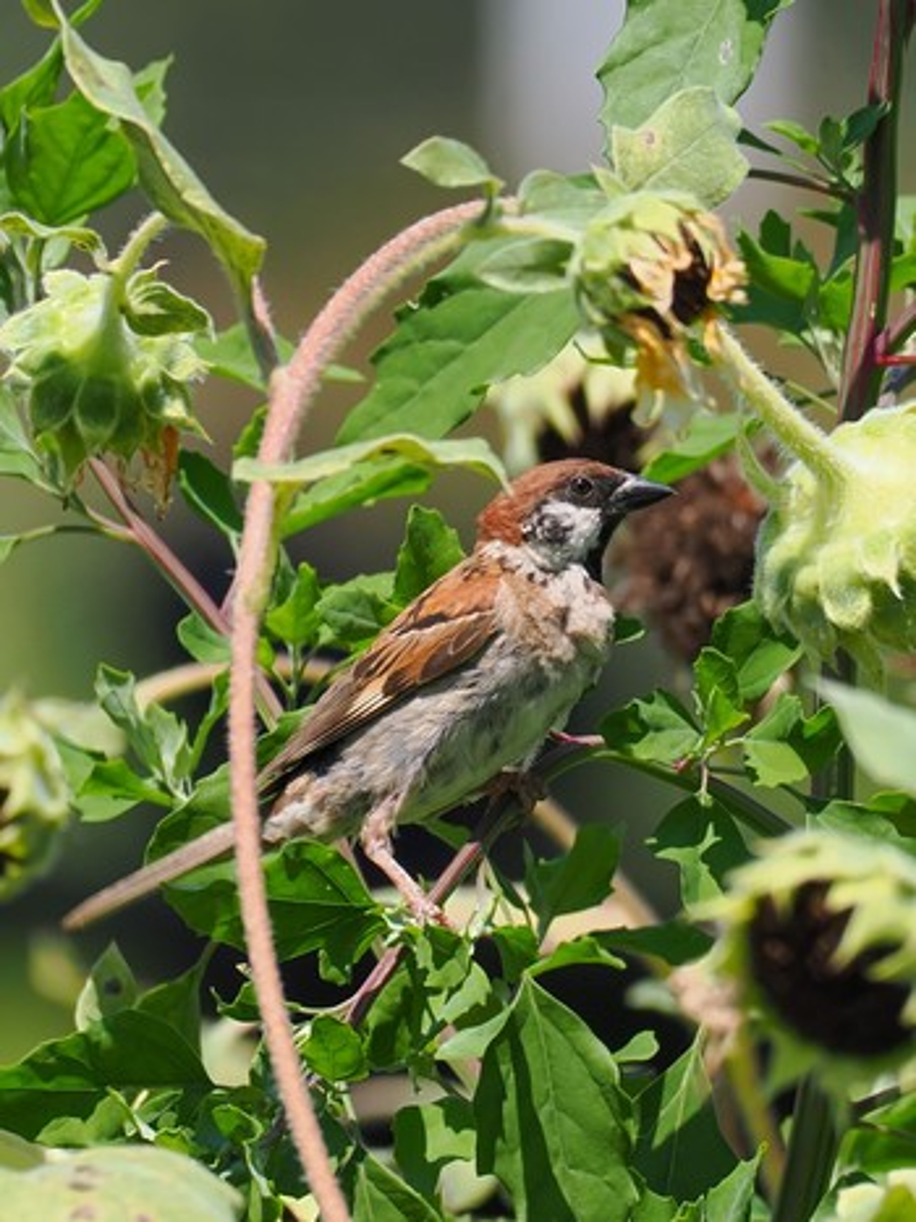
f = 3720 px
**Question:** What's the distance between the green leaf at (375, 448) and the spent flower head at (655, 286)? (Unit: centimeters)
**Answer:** 6.4 centimeters

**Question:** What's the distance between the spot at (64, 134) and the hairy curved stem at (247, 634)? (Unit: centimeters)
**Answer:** 25.8 centimeters

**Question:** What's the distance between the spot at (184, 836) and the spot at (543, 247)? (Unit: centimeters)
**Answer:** 19.3 centimeters

